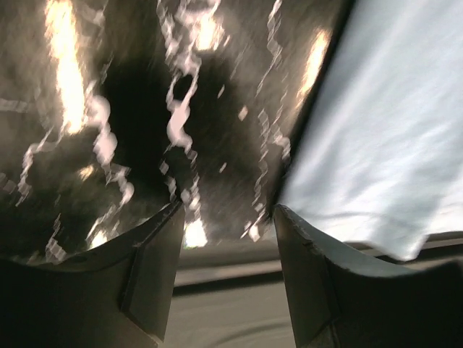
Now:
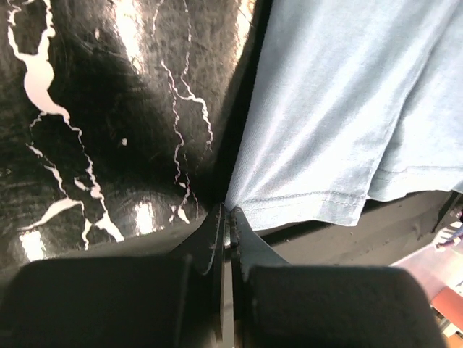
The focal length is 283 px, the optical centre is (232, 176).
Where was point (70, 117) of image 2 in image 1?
[192, 147]
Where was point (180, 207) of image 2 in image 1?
[253, 225]
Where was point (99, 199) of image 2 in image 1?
[197, 208]
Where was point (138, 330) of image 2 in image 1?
on the gripper
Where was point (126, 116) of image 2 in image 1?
[228, 150]
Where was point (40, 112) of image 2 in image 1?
[175, 143]
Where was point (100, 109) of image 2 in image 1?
[212, 144]
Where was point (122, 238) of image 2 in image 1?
[205, 243]
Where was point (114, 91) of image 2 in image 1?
[224, 132]
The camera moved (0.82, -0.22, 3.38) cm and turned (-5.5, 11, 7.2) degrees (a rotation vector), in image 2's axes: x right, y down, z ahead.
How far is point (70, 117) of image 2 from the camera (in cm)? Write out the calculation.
Match in image 1: (192, 147)
Lens distortion: small
Corrected for the turn = (192, 147) rotated by (5.5, -11, -7.2) degrees = (128, 126)
Shift in x = 128 − 70 = 58 px
Pixels from centre = 128 − 232 = -104 px
Depth = (focal length × move right − pixels from centre × move ahead) ÷ shift = (283 × 0.82 − (-104) × 3.38) ÷ 58 = (232.06 − (-351.52)) ÷ 58 = 583.58 ÷ 58 = 10.1 cm
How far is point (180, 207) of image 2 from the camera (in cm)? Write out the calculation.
Match in image 1: (253, 225)
Lens distortion: small
Corrected for the turn = (253, 225) rotated by (5.5, -11, -7.2) degrees = (203, 198)
Shift in x = 203 − 180 = 23 px
Pixels from centre = 203 − 232 = -29 px
Depth = (focal length × move right − pixels from centre × move ahead) ÷ shift = (283 × 0.82 − (-29) × 3.38) ÷ 23 = (232.06 − (-98.02)) ÷ 23 = 330.08 ÷ 23 = 14.4 cm
